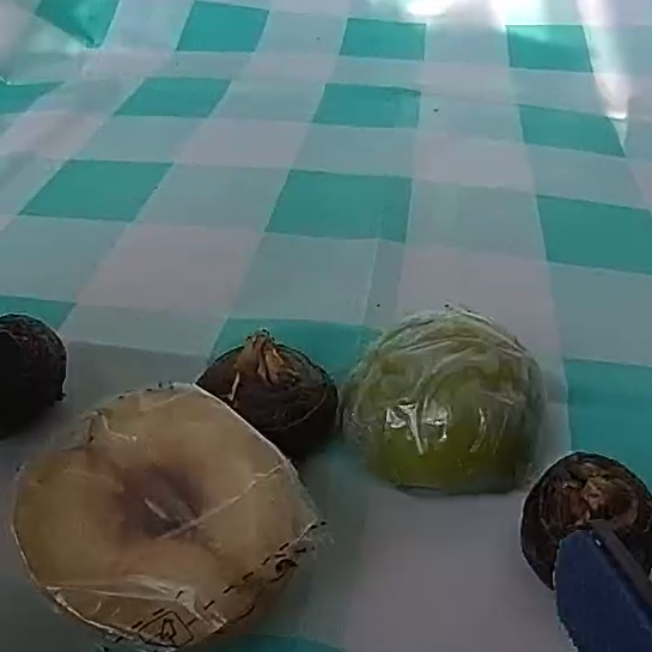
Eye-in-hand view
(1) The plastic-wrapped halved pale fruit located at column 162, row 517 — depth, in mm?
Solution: approximately 152 millimetres
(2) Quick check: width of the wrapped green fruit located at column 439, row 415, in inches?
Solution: approximately 2.0 inches
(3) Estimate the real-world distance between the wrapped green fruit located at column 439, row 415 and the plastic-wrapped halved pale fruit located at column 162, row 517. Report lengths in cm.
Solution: approximately 7.2 centimetres
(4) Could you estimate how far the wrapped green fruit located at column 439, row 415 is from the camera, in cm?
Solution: approximately 17.6 centimetres
